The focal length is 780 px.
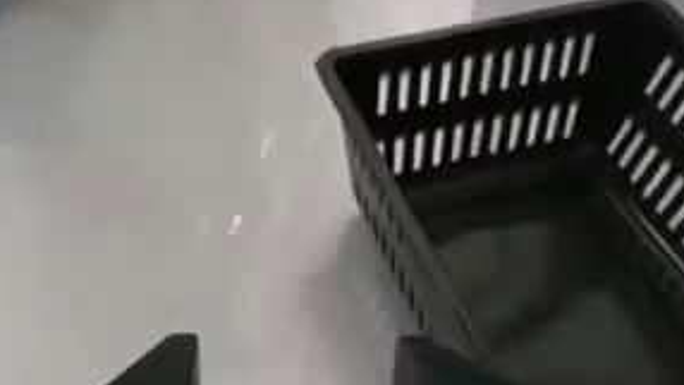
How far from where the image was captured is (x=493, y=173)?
0.269 m

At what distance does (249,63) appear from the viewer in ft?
0.996

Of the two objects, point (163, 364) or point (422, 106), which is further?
point (422, 106)

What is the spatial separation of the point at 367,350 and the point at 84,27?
183mm

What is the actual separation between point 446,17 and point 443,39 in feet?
0.378

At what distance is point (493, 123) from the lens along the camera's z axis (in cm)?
26.0

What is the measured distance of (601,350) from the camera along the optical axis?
0.745ft

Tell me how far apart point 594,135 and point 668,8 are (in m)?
0.047

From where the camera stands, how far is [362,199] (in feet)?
0.790

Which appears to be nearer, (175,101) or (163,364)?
(163,364)

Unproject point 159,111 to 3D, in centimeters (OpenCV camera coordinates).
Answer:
(-6.7, -2.9, 27.6)

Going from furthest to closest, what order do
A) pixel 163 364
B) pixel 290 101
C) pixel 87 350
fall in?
pixel 290 101 > pixel 87 350 > pixel 163 364

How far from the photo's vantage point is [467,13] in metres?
0.348

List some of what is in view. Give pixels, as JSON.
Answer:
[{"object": "black mesh basket", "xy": [654, 204]}]

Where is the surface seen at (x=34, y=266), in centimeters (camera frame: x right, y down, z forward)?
(-9.3, 2.2, 22.4)

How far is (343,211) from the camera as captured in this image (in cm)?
25.1

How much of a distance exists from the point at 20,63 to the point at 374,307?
17.0 centimetres

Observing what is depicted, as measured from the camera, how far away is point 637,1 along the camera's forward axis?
24.5 centimetres
